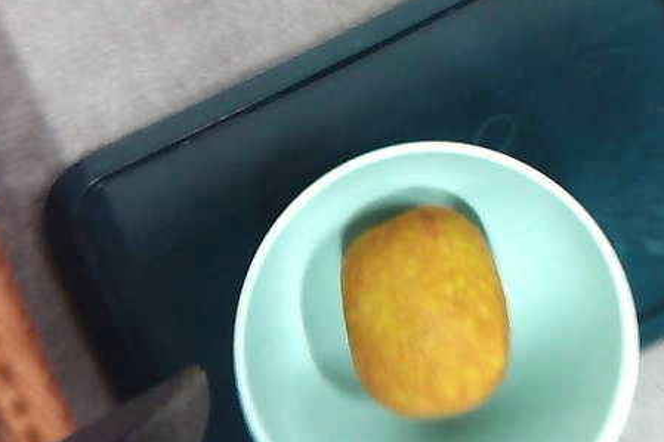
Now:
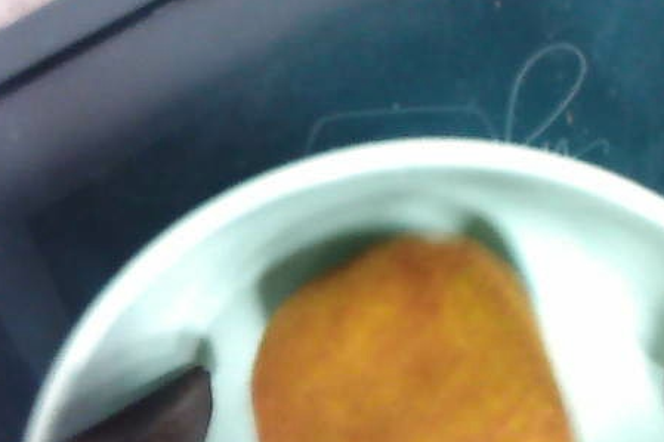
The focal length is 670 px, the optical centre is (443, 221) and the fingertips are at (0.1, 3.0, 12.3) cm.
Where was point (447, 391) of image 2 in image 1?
[440, 273]
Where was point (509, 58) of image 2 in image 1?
[474, 120]
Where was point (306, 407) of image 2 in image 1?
[370, 276]
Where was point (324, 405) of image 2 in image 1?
[379, 276]
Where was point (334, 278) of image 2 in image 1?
[380, 219]
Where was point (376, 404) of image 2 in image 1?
[404, 278]
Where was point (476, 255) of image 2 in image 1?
[458, 216]
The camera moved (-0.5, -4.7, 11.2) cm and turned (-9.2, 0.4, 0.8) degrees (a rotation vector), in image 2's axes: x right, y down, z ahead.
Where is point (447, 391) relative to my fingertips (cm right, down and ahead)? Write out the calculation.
Match in image 1: (440, 273)
Lens distortion: small
Without the rotation = (440, 273) rotated by (9.2, -0.4, -0.8) degrees = (435, 165)
Disparity in y = 165 - 391 = -226 px
Pixels from centre = 165 - 221 = -56 px
Depth = (focal length * move down - pixels from centre * move ahead) / disparity = (670 * (-4.7) - (-56) * 11.2) / (-226) = (-3149 - (-627.2)) / (-226) = -2521.8 / (-226) = 11.2 cm
Right of the camera = (x - centre x) * depth / focal length = (447 - 443) * 11.2 / 670 = 0.1 cm
Down from the camera = (y - centre y) * depth / focal length = (391 - 221) * 11.2 / 670 = 2.8 cm
From the fingertips = (right, down, depth) - fingertips = (0.1, 2.8, 11.2) - (0.1, 3.0, 12.3) = (0.0, -0.2, -1.1) cm
Between the fingers? yes
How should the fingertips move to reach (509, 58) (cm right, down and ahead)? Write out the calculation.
Match in image 1: (474, 120)
Lens distortion: small
Without the rotation = (474, 120) rotated by (9.2, -0.4, -0.8) degrees = (468, 6)
Disparity in y = 6 - 58 = -52 px
Pixels from centre = 6 - 221 = -215 px
Depth = (focal length * move down - pixels from centre * move ahead) / disparity = (670 * (-4.7) - (-215) * 11.2) / (-52) = (-3149 - (-2408)) / (-52) = -741 / (-52) = 14.2 cm
Right of the camera = (x - centre x) * depth / focal length = (509 - 443) * 14.2 / 670 = 1.4 cm
Down from the camera = (y - centre y) * depth / focal length = (58 - 221) * 14.2 / 670 = -3.5 cm
From the fingertips = (right, down, depth) - fingertips = (1.4, -3.5, 14.2) - (0.1, 3.0, 12.3) = (1.3, -6.5, 1.9) cm
Between the fingers? no
